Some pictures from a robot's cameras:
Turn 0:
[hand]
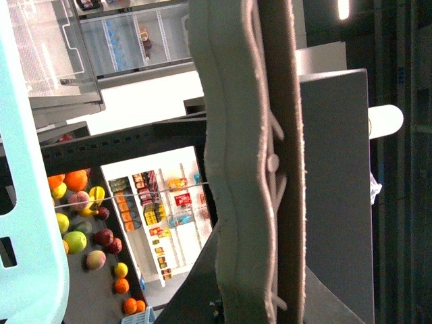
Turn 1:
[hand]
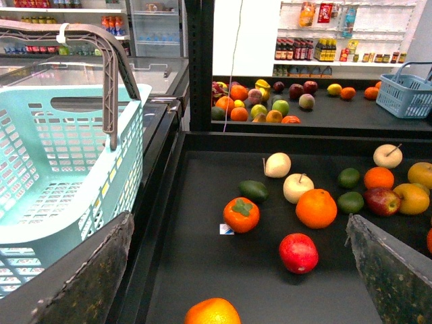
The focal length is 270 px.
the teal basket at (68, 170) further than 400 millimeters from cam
yep
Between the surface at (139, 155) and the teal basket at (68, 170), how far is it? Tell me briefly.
~175 millimeters
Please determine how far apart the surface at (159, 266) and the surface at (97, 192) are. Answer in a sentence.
It's about 382 millimeters.
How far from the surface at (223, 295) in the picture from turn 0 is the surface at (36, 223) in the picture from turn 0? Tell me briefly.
Approximately 195 millimeters.
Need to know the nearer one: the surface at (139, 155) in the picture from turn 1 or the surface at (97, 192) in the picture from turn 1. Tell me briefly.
The surface at (97, 192) in the picture from turn 1.
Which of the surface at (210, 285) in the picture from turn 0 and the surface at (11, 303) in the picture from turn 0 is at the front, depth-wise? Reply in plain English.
Should be the surface at (210, 285) in the picture from turn 0.
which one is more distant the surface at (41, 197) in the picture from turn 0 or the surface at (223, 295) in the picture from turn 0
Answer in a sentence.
The surface at (41, 197) in the picture from turn 0, it's more distant.
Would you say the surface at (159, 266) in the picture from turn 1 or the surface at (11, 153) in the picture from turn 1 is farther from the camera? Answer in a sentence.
I'd go with the surface at (159, 266) in the picture from turn 1.
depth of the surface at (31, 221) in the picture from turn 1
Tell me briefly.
Depth: 460 millimeters.
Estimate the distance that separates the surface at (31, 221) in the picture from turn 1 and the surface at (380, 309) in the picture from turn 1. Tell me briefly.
~531 millimeters
